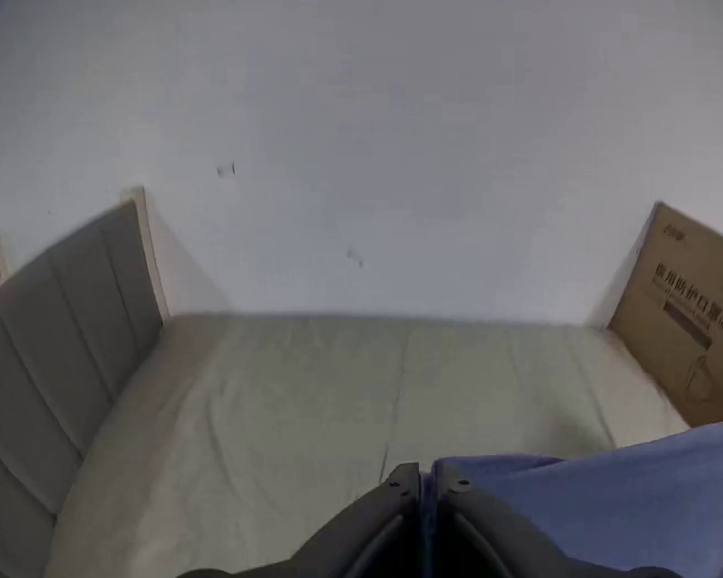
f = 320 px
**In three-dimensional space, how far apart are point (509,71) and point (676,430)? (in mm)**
About 1004 millimeters

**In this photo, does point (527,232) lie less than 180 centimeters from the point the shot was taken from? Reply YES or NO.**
YES

